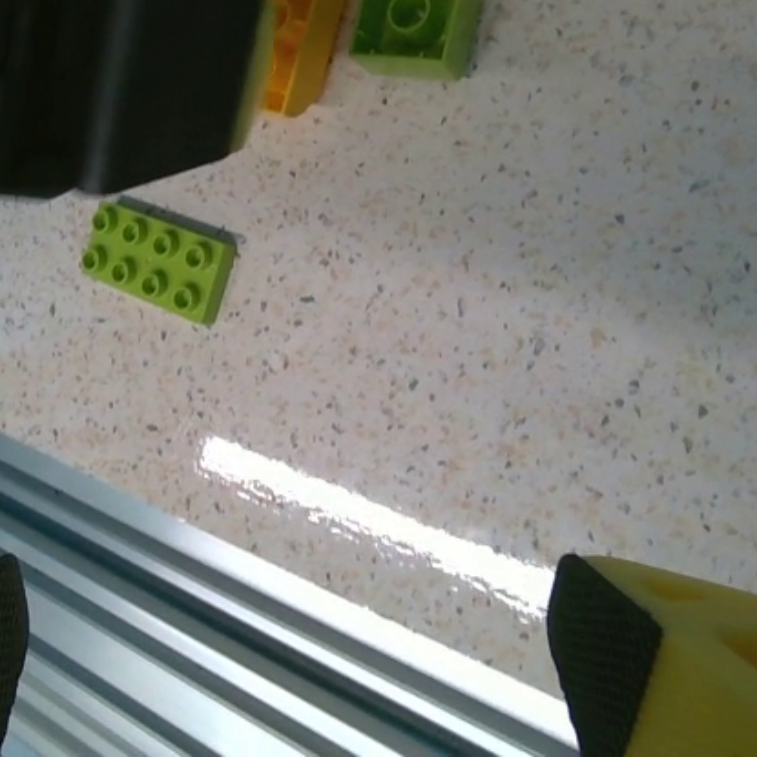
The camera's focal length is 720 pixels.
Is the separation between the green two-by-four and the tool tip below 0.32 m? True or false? true
